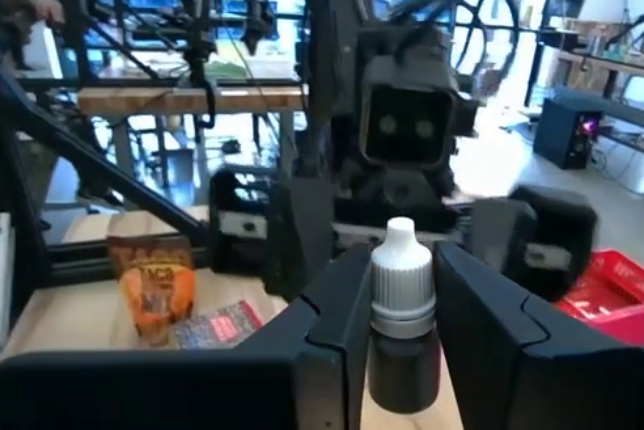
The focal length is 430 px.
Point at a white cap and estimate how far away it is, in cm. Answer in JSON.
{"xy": [402, 257], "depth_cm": 9.4}
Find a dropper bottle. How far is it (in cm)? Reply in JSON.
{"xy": [405, 349], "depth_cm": 9.5}
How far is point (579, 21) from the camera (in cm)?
375.8
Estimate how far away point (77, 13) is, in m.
1.331
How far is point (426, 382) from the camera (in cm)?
10.0
